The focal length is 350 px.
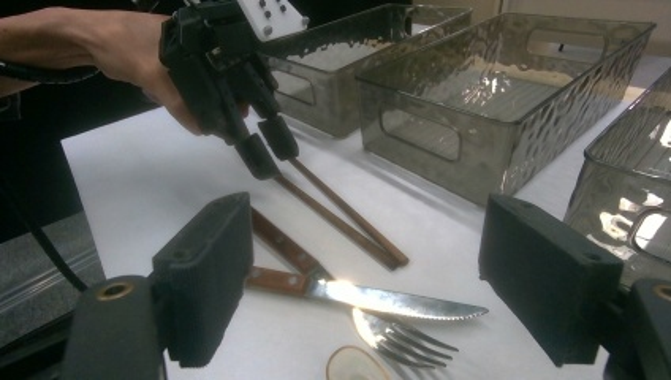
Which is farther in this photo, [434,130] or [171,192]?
[171,192]

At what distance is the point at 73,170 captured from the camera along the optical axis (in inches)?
15.61

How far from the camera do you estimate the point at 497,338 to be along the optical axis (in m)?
0.190

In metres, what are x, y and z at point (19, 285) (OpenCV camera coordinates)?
(-1.085, 0.329, 1.176)

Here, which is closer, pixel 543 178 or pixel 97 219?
pixel 543 178

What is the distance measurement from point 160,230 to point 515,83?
1.445 feet

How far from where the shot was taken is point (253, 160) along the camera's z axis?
286 millimetres

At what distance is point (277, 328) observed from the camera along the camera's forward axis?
21.1 centimetres

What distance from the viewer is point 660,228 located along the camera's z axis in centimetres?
17.2

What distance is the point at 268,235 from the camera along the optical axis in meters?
0.263

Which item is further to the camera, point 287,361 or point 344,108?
point 344,108

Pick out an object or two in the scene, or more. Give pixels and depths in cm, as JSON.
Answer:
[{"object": "knife blade", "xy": [396, 300], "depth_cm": 21.3}, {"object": "fork tines", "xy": [404, 342], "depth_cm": 19.2}]

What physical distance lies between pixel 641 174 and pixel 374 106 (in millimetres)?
196

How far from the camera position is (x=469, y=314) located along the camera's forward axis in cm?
19.4

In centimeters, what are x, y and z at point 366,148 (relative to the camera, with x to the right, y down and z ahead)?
(3.2, -4.3, 35.5)

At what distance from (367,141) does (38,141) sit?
4.095ft

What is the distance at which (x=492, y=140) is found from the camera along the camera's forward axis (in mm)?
231

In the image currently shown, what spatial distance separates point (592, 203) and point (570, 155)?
0.139m
